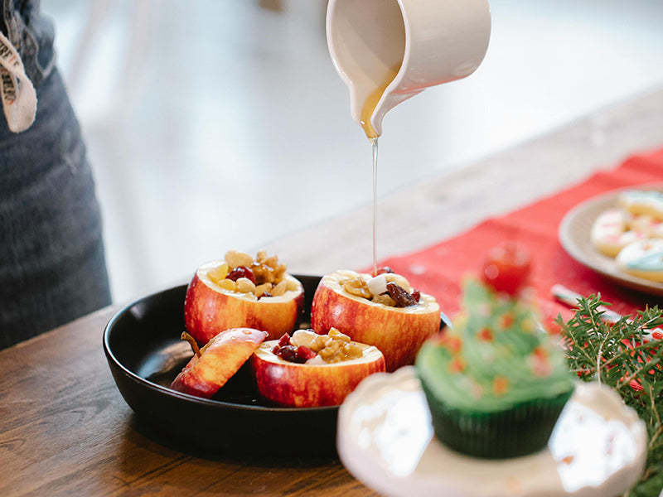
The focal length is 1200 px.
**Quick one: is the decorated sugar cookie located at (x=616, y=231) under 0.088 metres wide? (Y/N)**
Y

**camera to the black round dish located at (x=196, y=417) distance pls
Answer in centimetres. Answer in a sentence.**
The camera is separated from the black round dish located at (x=196, y=417) by 71.4 centimetres.

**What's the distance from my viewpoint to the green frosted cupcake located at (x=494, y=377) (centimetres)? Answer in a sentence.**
The range from the camera to the green frosted cupcake located at (x=494, y=377) is 55.8 centimetres.

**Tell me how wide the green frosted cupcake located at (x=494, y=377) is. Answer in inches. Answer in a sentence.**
The green frosted cupcake located at (x=494, y=377) is approximately 2.7 inches in width.

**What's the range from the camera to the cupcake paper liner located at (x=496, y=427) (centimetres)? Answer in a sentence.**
Looking through the camera, the cupcake paper liner located at (x=496, y=427) is about 56.7 centimetres away.

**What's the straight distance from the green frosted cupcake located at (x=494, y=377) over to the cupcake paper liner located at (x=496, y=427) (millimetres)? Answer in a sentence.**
Taking depth into account, the green frosted cupcake located at (x=494, y=377) and the cupcake paper liner located at (x=496, y=427) are 27 millimetres apart.

